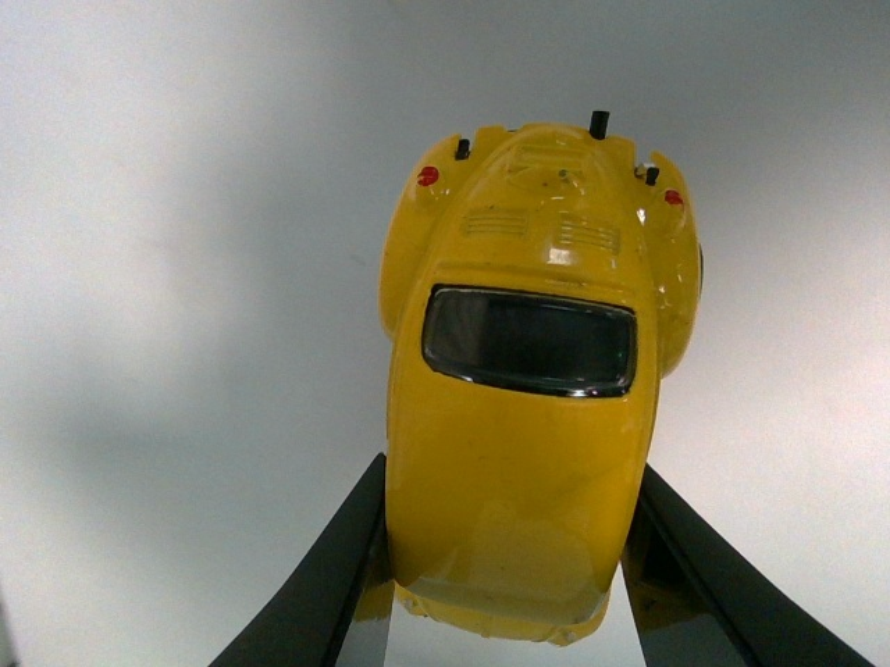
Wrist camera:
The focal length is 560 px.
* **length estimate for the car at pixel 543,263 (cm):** 7.7
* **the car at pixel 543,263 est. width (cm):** 3.5
